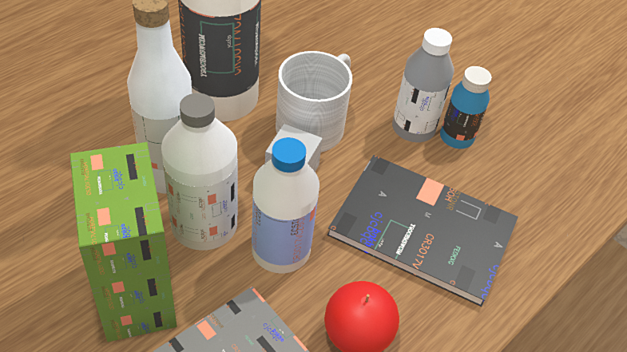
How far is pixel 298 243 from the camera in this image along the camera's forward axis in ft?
2.26

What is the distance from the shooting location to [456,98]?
0.81 meters

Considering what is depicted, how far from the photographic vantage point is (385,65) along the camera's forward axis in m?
0.94

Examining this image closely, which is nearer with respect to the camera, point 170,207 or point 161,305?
point 161,305

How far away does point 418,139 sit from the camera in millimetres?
849

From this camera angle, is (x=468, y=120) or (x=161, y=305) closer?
(x=161, y=305)

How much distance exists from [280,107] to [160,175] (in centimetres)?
15.4

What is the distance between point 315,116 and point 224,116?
123mm

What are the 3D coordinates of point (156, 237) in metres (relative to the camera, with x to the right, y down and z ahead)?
(-0.122, 0.048, 0.559)

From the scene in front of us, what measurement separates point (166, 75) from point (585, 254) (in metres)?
0.48

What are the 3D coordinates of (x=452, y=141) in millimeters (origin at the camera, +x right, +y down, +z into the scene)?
(165, -41, 846)

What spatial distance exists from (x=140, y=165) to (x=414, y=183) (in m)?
0.33

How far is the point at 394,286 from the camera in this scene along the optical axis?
72.3 centimetres

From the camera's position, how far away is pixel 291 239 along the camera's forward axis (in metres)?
0.68

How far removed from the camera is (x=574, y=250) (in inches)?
30.31

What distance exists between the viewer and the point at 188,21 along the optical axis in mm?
750

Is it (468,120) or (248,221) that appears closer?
(248,221)
